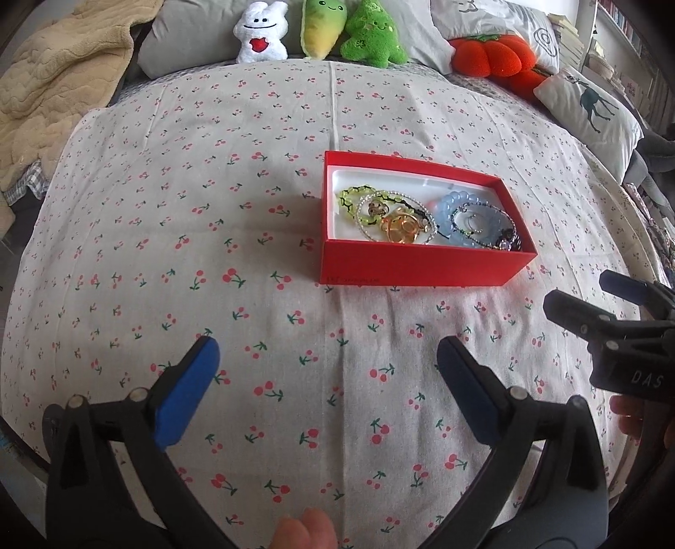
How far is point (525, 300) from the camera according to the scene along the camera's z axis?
19.4cm

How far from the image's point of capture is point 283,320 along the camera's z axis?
0.578 feet

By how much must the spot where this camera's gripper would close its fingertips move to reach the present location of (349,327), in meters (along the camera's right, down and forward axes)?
(0.016, 0.008, 0.050)

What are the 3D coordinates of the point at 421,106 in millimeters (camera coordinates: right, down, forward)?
(147, -246, 327)

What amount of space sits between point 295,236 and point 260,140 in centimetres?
14.9

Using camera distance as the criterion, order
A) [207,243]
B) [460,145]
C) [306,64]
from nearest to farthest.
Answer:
[207,243]
[460,145]
[306,64]

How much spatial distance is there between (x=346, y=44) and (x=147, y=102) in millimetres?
436

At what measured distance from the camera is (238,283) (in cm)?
18.6

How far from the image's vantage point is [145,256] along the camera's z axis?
7.63 inches

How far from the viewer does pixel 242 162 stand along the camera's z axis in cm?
25.8

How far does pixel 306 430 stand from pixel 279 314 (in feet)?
0.270

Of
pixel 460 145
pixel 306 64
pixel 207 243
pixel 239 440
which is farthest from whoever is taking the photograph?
pixel 306 64

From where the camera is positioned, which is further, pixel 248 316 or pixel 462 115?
pixel 462 115

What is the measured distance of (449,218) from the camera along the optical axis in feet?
0.625

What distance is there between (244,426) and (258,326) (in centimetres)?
7.1

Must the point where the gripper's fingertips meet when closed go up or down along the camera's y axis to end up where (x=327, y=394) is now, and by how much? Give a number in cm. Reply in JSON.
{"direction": "down", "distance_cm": 4.8}

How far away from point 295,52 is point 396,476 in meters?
0.714

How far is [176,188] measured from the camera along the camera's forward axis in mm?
243

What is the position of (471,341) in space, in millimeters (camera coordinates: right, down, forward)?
(115, 60, 177)

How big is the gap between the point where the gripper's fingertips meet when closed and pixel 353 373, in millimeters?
53

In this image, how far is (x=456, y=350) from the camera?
91mm

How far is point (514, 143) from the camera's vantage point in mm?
338

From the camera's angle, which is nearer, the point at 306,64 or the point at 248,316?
the point at 248,316

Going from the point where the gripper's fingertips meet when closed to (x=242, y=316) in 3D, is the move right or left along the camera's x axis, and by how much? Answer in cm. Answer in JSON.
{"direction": "left", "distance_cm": 5.9}

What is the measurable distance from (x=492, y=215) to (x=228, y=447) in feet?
0.921

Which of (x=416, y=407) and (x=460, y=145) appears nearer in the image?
(x=416, y=407)

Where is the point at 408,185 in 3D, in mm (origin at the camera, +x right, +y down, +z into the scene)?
(72, -71, 212)
